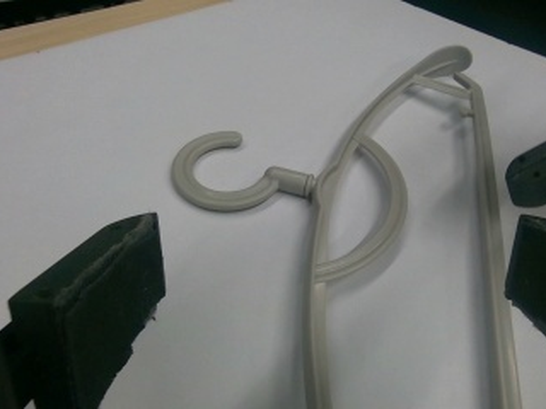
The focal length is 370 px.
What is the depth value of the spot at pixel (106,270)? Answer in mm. 74 mm.
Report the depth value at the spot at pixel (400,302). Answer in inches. 7.0 in.
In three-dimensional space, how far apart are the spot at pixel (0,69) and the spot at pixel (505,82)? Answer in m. 0.424 m.
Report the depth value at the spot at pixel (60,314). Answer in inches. 2.5 in.
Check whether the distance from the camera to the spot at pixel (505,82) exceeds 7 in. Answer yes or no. Yes.
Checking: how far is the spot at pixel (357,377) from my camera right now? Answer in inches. 6.1 in.
